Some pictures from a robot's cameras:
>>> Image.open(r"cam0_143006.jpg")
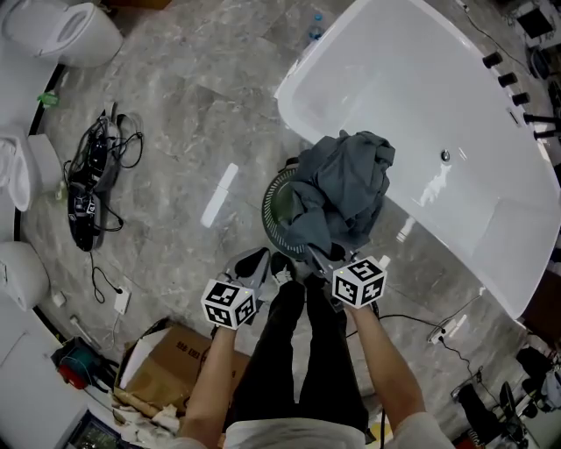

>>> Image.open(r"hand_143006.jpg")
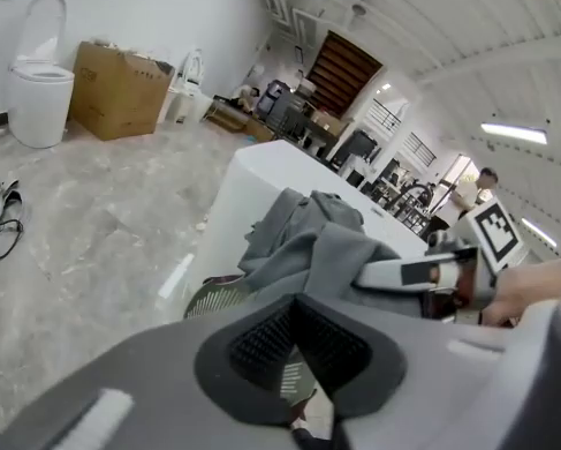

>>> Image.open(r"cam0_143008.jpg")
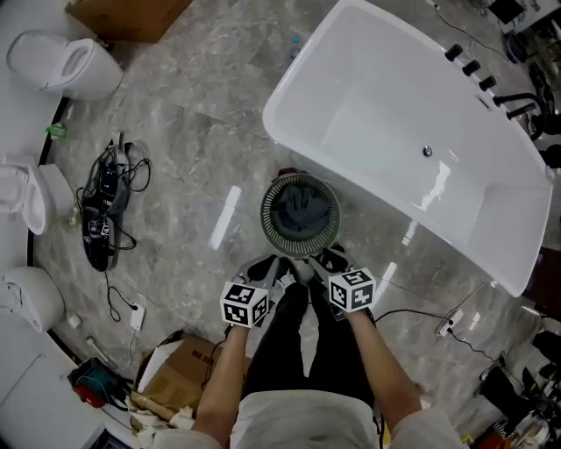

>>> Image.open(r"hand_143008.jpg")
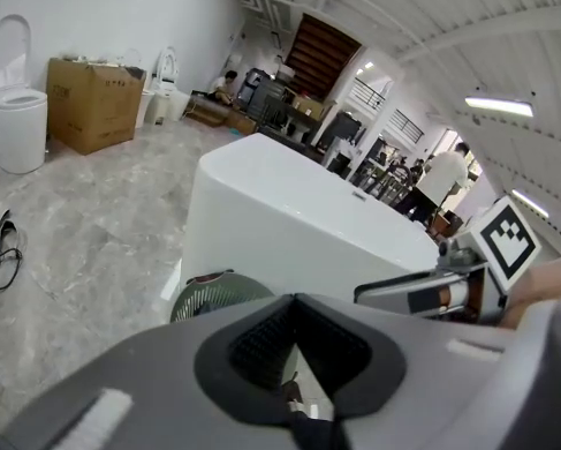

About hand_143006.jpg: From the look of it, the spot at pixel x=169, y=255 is 673 millimeters from the camera.
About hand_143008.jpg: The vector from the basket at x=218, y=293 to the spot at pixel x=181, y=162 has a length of 1286 millimeters.
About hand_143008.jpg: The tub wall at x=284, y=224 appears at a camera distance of 402 millimeters.
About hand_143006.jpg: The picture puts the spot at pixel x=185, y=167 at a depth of 1195 millimeters.
